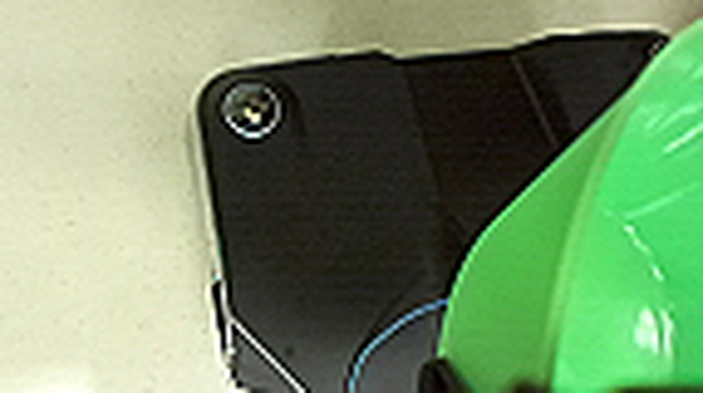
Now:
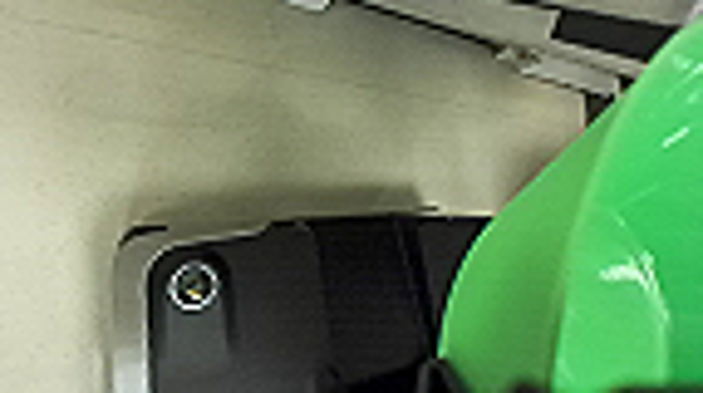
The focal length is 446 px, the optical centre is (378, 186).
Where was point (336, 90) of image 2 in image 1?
out of view
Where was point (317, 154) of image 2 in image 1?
[412, 25]
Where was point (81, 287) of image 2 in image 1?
[182, 180]
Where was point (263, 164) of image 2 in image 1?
[351, 41]
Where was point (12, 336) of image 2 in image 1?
[127, 228]
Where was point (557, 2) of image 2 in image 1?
out of view
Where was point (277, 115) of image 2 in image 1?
out of view
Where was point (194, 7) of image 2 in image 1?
out of view
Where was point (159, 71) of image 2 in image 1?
out of view
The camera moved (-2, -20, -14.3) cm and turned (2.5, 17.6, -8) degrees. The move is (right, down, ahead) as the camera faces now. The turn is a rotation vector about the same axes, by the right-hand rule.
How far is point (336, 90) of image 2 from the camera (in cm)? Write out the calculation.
Match in image 1: out of view, so can't triangulate
Depth ≈ 101.6 cm
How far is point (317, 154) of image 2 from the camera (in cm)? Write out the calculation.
Match in image 1: (412, 25)
Lens distortion: small
With the camera's turn undone = (412, 25) rotated by (-2.5, -17.6, 8) degrees = (295, 41)
Disparity in y = 41 − 154 = -113 px
Pixels from centre = 41 − 186 = -145 px
Depth = (focal length × move down − pixels from centre × move ahead) ÷ disparity = (446 × (-20) − (-145) × (-14.3)) ÷ (-113) = (-8920 − 2073.5) ÷ (-113) = -10993.5 ÷ (-113) = 97.3 cm
